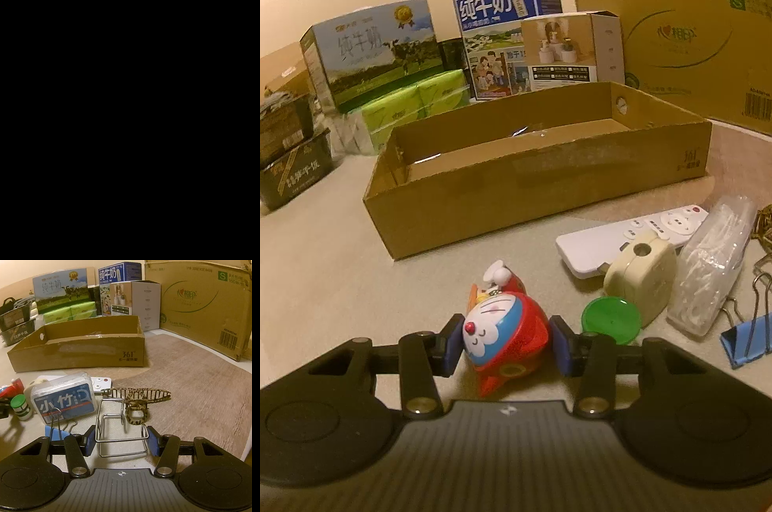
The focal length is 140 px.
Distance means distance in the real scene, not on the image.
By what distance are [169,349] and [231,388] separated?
7.43 inches

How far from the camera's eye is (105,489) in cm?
4.4

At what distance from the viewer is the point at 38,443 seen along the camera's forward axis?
0.241 ft

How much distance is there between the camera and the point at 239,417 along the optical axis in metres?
0.177

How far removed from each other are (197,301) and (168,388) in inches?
12.29

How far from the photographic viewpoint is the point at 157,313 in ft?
1.540

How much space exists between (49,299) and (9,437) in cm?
62.8

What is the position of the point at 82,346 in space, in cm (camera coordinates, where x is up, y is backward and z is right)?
(7.6, -26.3, -8.2)

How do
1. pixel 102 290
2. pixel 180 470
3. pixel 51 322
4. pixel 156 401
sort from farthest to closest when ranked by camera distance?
pixel 102 290 → pixel 51 322 → pixel 156 401 → pixel 180 470

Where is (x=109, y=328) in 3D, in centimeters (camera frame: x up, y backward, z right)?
(18.6, -43.8, -5.3)

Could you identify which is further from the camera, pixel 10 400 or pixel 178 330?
pixel 178 330

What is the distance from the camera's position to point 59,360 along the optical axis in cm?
28.1

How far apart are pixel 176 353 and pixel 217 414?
201mm

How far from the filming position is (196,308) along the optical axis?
0.356m

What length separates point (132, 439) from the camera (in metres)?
0.163

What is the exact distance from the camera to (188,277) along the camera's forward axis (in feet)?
1.042

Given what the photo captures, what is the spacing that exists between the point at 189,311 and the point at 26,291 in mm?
1664

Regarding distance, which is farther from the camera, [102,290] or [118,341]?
[102,290]

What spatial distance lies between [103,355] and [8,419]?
216 millimetres

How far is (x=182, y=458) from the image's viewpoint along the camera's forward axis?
0.437 ft

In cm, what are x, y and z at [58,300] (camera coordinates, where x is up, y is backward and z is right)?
(41.1, -54.7, -31.6)

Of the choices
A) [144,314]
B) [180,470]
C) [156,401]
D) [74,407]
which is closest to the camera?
[180,470]

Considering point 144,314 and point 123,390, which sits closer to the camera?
point 123,390
